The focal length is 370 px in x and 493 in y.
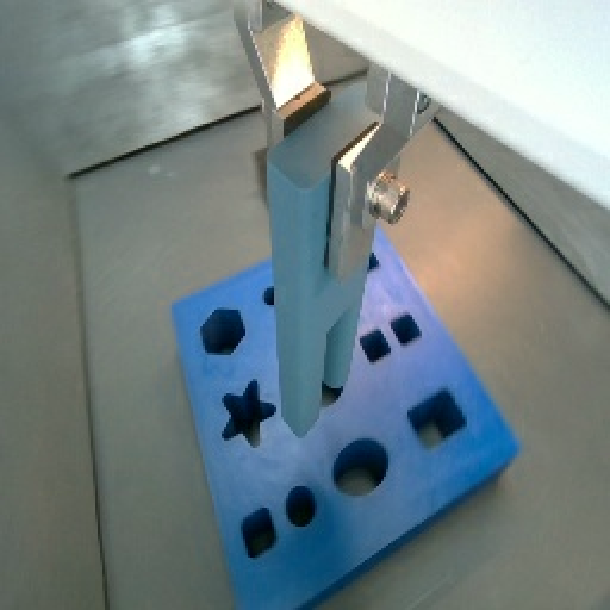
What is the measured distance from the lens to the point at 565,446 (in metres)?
0.339

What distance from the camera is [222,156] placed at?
1.842 ft

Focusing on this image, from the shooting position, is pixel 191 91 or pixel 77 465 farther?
pixel 191 91

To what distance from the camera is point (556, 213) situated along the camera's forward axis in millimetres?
449

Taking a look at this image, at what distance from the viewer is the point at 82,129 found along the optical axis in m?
0.549

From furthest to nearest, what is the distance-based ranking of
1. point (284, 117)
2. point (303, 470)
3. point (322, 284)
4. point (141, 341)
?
point (141, 341) → point (303, 470) → point (322, 284) → point (284, 117)

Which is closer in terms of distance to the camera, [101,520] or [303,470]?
[303,470]

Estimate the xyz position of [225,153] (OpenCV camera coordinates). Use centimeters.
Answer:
(-11.0, -17.5, 56.5)

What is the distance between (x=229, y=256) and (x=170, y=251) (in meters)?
0.077

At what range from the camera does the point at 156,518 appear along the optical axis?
1.056ft

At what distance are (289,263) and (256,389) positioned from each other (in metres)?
0.206

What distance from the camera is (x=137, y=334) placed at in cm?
41.3

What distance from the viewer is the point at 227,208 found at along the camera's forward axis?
0.506 m

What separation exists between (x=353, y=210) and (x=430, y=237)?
1.266 ft

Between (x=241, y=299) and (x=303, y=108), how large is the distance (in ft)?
0.830

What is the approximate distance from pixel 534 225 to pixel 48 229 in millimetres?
605

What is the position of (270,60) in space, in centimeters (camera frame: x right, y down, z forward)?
(-0.8, -5.8, 11.5)

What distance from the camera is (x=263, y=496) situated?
0.916 ft

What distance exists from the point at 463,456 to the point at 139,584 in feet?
0.882

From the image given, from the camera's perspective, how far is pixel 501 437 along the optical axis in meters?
0.293

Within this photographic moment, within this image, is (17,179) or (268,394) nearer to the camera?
(268,394)

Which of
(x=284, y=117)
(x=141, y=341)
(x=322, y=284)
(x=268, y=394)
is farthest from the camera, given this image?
(x=141, y=341)

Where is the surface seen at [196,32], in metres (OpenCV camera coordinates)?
(-0.158, -0.322, 0.576)
